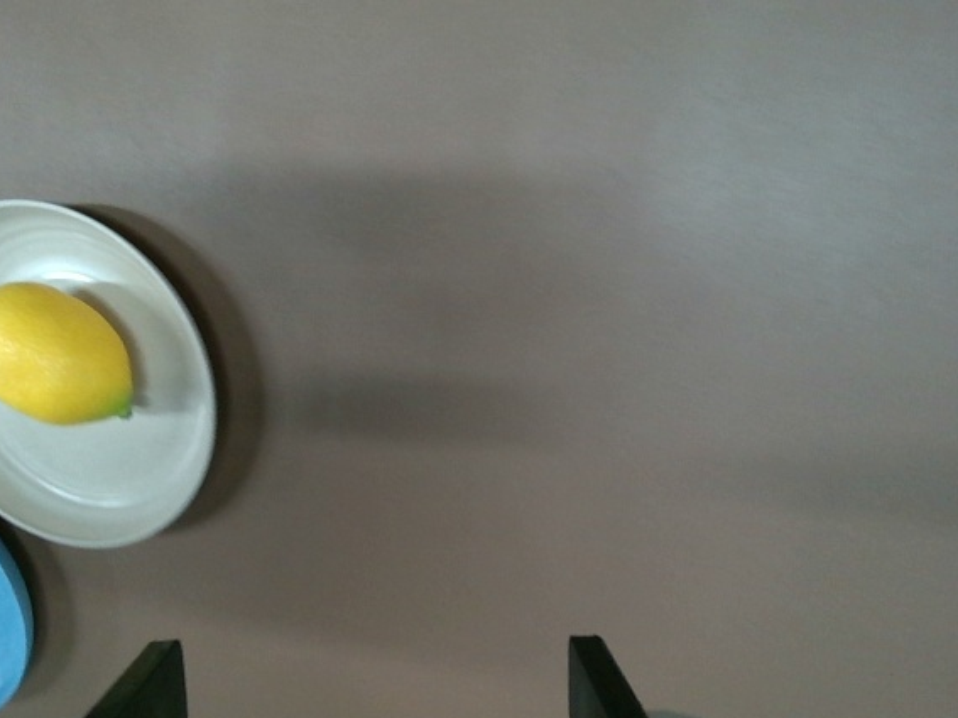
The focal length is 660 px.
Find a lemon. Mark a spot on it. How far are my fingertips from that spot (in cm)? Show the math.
Where the fingertips would meet: pixel (378, 646), depth ≈ 16.4 cm
Lemon: pixel (48, 352), depth ≈ 31.4 cm
Ahead = object depth - fingertip depth = 31.4 - 16.4 = 15.0 cm
Right of the fingertips ≈ -17.0 cm
Down from the fingertips ≈ -8.7 cm
Straight-line distance = √(ahead² + right² + down²) = √(15.0² + (-17.0)² + (-8.7)²) = 24.3 cm
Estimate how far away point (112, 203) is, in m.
0.343
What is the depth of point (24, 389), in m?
0.317
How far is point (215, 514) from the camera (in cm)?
39.0
